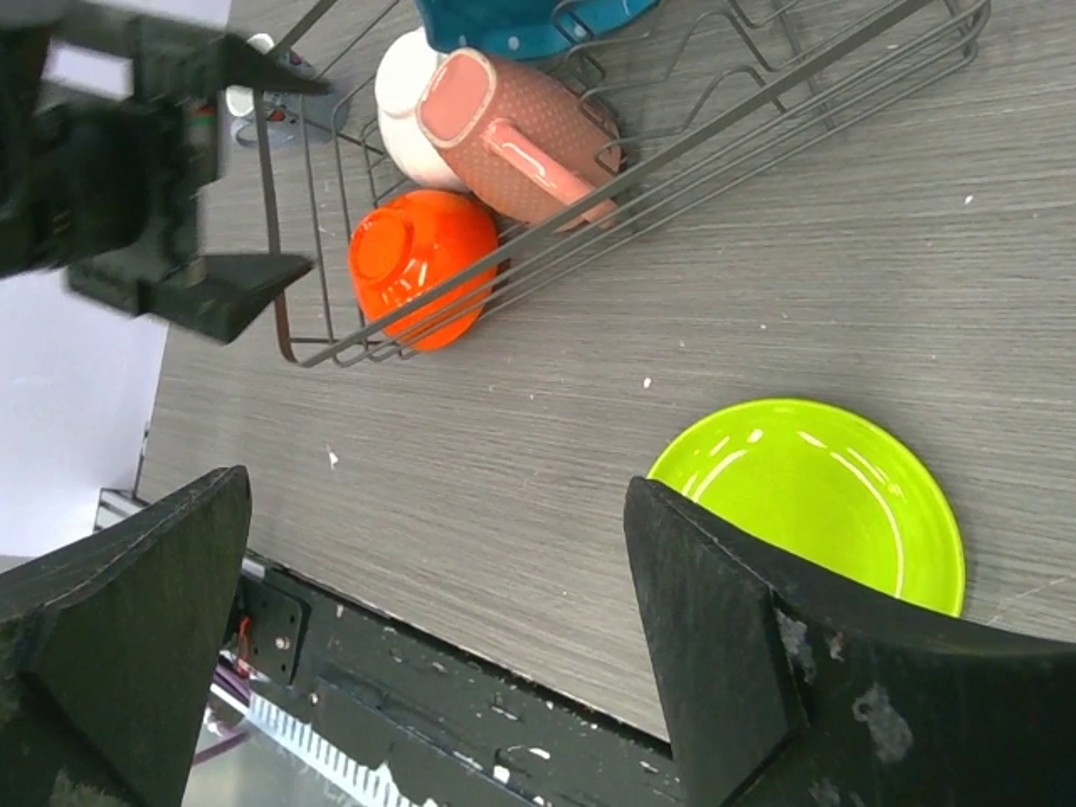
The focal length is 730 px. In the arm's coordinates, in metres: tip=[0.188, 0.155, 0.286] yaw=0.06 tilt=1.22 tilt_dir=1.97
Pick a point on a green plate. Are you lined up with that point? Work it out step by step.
Green plate: at (785, 463)
Where the gripper would land, going straight down: (816, 527)
Gap right in the picture: about -0.010 m
Gap up in the picture: about 0.032 m
Picture right, in the arm's axes = (cos(yaw), sin(yaw)) = (cos(0.06), sin(0.06)) = (0.998, 0.060)
Picture up, in the arm's axes = (-sin(yaw), cos(yaw)) = (-0.060, 0.998)
Move = gap right * picture right + gap up * picture up = -0.010 * (0.998, 0.060) + 0.032 * (-0.060, 0.998) = (-0.012, 0.031) m
Goal = tip + move = (0.188, 0.155) + (-0.012, 0.031) = (0.176, 0.186) m
Distance to move = sqrt((-0.012)^2 + 0.031^2) = 0.033 m
Lined up (within 0.02 m)? 0.033 >= 0.02, so no
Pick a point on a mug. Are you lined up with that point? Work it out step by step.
Mug: at (508, 126)
Where the gripper would land, going straight down: (816, 527)
Gap right in the picture: about -0.094 m
Gap up in the picture: about 0.198 m
Picture right, in the arm's axes = (cos(yaw), sin(yaw)) = (cos(0.06), sin(0.06)) = (0.998, 0.060)
Picture up, in the arm's axes = (-sin(yaw), cos(yaw)) = (-0.060, 0.998)
Move = gap right * picture right + gap up * picture up = -0.094 * (0.998, 0.060) + 0.198 * (-0.060, 0.998) = (-0.106, 0.192) m
Goal = tip + move = (0.188, 0.155) + (-0.106, 0.192) = (0.082, 0.347) m
Distance to move = sqrt((-0.106)^2 + 0.192^2) = 0.219 m
Lined up (within 0.02 m)? 0.219 >= 0.02, so no
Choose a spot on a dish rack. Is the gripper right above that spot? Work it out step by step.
Dish rack: at (732, 79)
Where the gripper would land, going straight down: (816, 527)
Gap right in the picture: about -0.020 m
Gap up in the picture: about 0.252 m
Picture right, in the arm's axes = (cos(yaw), sin(yaw)) = (cos(0.06), sin(0.06)) = (0.998, 0.060)
Picture up, in the arm's axes = (-sin(yaw), cos(yaw)) = (-0.060, 0.998)
Move = gap right * picture right + gap up * picture up = -0.020 * (0.998, 0.060) + 0.252 * (-0.060, 0.998) = (-0.035, 0.250) m
Goal = tip + move = (0.188, 0.155) + (-0.035, 0.250) = (0.153, 0.405) m
Distance to move = sqrt((-0.035)^2 + 0.250^2) = 0.252 m
Lined up (within 0.02 m)? 0.252 >= 0.02, so no
